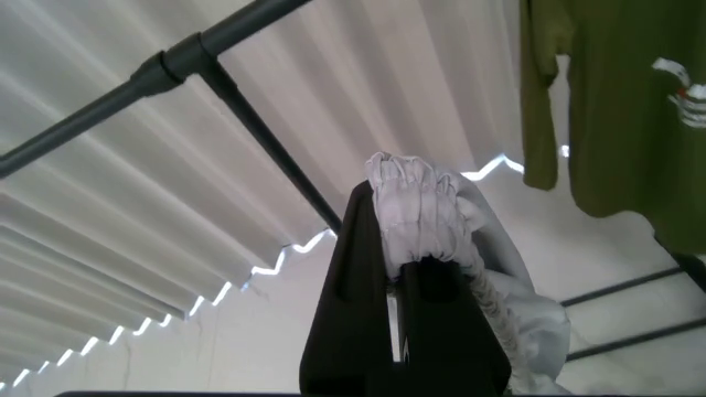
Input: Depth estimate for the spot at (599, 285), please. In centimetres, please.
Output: 107.4 cm.
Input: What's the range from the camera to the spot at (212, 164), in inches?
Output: Approximately 50.2 in.
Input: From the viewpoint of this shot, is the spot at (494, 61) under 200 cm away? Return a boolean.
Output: True
